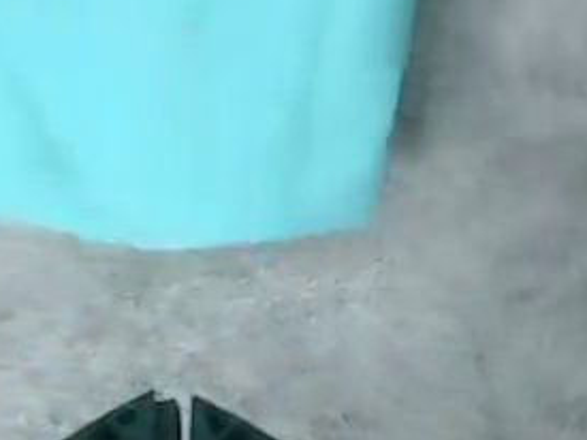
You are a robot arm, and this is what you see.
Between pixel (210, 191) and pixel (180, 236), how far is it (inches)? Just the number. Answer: 0.4
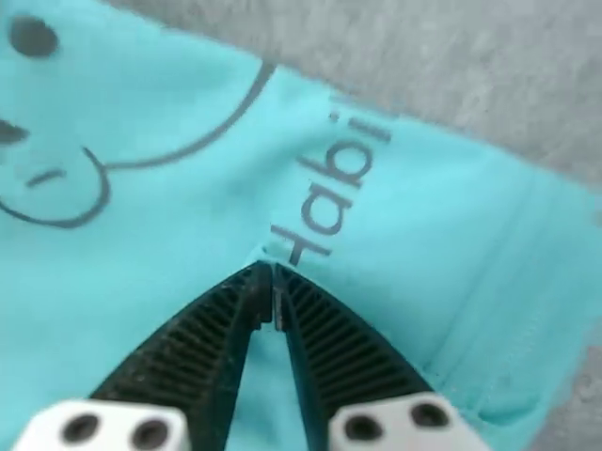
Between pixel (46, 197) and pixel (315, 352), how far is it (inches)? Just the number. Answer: 3.7
